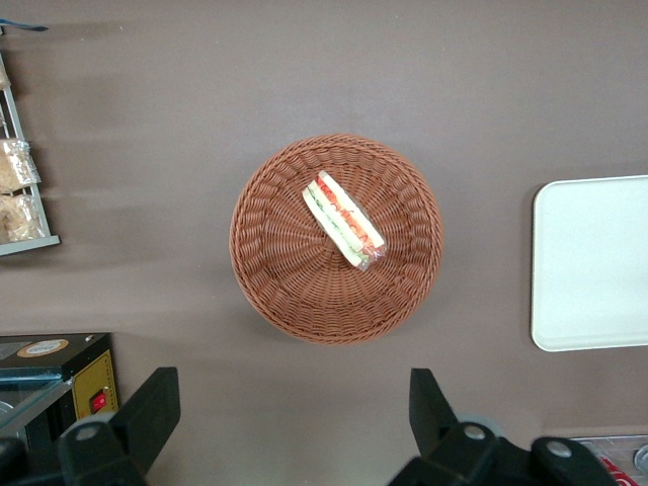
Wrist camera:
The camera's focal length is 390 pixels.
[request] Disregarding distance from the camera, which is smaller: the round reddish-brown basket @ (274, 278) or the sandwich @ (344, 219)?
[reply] sandwich
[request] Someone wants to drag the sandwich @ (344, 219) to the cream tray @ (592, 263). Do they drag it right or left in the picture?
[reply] right
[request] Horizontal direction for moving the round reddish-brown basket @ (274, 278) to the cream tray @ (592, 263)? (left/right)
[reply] right
